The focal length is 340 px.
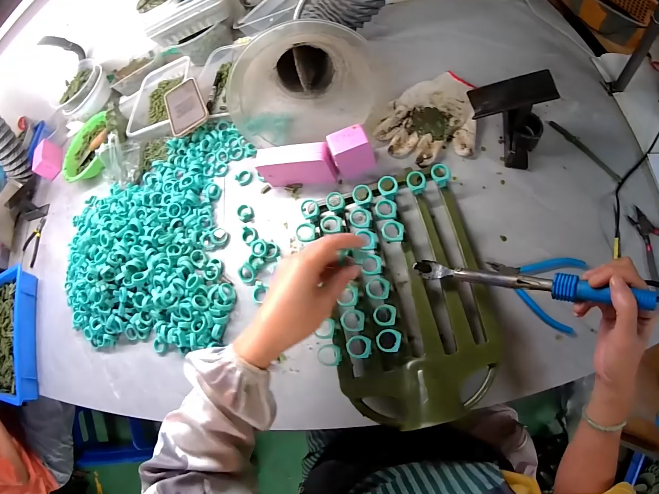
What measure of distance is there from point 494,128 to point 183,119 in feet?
1.82

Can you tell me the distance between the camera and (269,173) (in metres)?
0.50

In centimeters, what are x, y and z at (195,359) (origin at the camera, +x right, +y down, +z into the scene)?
(-13.4, 11.4, 30.4)

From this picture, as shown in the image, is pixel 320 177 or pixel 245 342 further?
pixel 320 177

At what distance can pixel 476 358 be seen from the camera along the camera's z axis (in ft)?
1.17

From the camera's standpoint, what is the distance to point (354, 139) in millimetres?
439

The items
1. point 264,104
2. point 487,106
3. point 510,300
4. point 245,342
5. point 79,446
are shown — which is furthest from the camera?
point 79,446

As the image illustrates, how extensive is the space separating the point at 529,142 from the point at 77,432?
61.93 inches

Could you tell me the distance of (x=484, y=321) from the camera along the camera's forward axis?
1.212 ft

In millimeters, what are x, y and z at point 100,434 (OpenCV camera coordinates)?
(-1165, 979, 1220)

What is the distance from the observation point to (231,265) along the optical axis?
50.7 centimetres

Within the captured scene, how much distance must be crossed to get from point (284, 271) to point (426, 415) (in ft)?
0.74

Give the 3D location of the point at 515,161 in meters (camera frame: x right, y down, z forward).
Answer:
(0.279, -0.126, 0.432)

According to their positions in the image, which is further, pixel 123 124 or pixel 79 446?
pixel 79 446

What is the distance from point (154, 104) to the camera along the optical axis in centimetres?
67.3

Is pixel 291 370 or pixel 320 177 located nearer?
pixel 291 370

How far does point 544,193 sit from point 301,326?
0.39 metres

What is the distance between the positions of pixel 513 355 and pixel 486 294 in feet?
0.28

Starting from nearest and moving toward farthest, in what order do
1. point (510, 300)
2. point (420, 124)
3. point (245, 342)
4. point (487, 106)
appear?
point (245, 342)
point (510, 300)
point (487, 106)
point (420, 124)

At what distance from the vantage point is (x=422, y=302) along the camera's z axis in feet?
1.29

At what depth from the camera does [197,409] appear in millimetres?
287

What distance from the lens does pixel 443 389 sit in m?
0.34

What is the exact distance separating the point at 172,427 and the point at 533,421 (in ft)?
3.94
